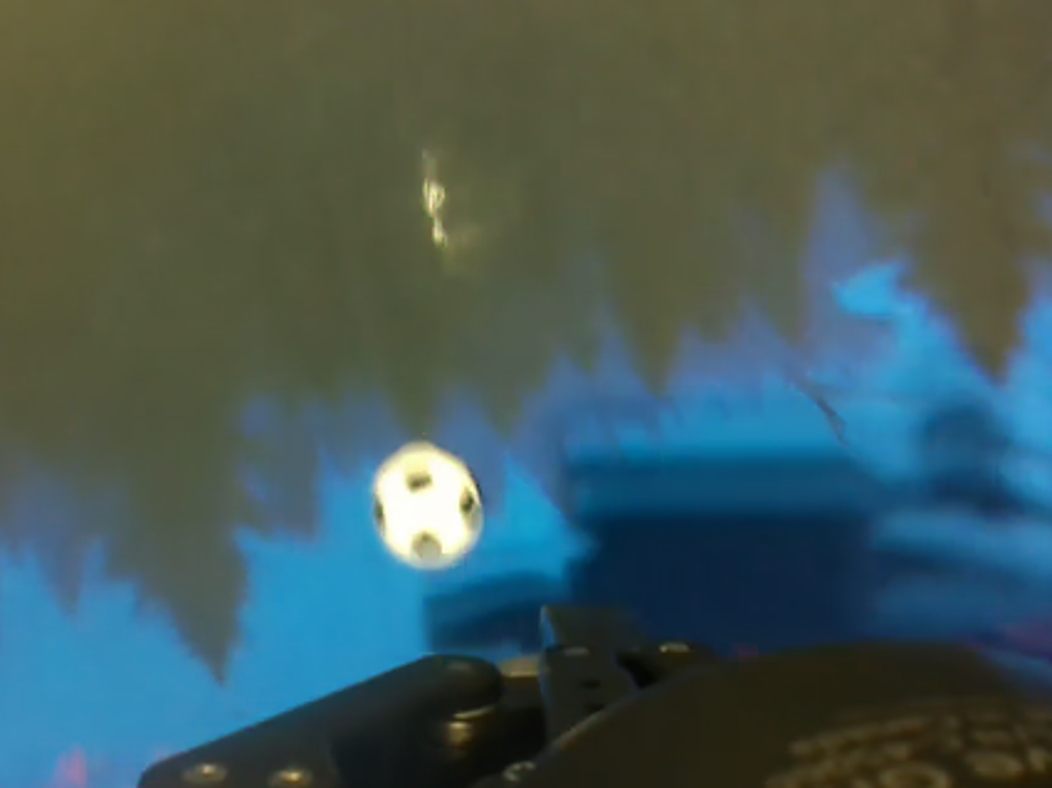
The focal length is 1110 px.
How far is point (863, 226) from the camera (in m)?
0.37
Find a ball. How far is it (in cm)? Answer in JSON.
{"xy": [428, 507], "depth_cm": 35.5}
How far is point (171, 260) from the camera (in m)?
0.39
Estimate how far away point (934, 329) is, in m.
0.37
